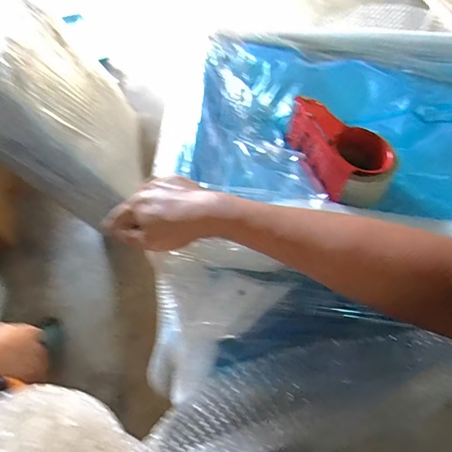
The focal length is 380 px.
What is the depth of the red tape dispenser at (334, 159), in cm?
49.8
